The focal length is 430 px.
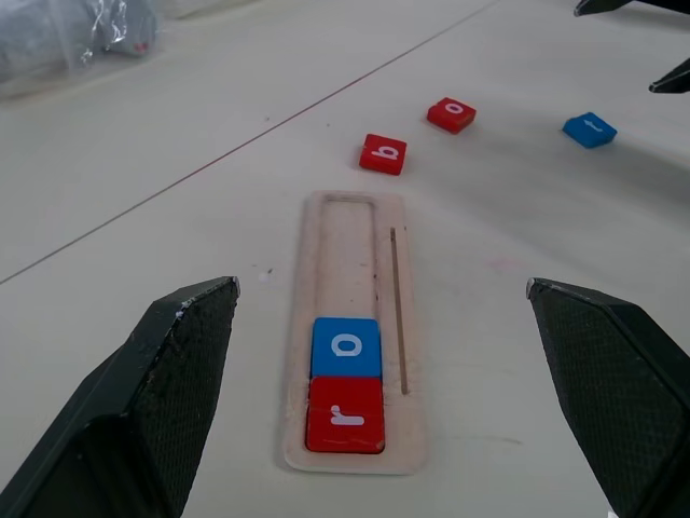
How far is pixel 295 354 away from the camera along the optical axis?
0.185m

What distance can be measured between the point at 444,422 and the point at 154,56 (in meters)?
0.365

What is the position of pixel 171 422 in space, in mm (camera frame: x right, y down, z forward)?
(-27, 25, 66)

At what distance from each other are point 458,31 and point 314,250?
1.132 ft

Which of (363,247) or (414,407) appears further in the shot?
(363,247)

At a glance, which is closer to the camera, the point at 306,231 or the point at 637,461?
the point at 637,461

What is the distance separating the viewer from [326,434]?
16.3cm

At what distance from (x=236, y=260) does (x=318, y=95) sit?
177 mm

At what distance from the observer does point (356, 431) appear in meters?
0.164

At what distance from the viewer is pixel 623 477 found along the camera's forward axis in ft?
0.223

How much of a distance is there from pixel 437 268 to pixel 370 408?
0.090 metres

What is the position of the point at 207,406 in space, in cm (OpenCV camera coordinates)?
(-2.6, 2.7, 8.0)

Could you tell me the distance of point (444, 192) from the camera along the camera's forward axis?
10.72 inches

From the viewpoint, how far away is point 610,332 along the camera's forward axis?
0.071 metres

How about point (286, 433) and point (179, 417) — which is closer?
point (179, 417)

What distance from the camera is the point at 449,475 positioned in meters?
0.158

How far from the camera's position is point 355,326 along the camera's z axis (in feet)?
0.641
